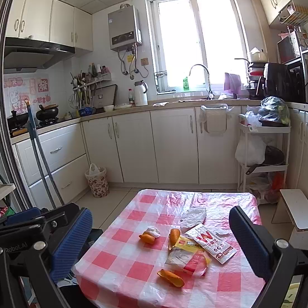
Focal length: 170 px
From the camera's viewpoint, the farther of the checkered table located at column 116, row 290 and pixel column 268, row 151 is pixel column 268, row 151.
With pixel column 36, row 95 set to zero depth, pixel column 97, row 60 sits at 0.33 m.
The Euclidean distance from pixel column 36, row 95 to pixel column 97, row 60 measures 0.88 m.
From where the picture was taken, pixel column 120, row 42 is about 1.62 m away.
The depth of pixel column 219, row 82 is 1.64 m.
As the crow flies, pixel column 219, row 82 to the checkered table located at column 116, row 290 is 1.90 m.
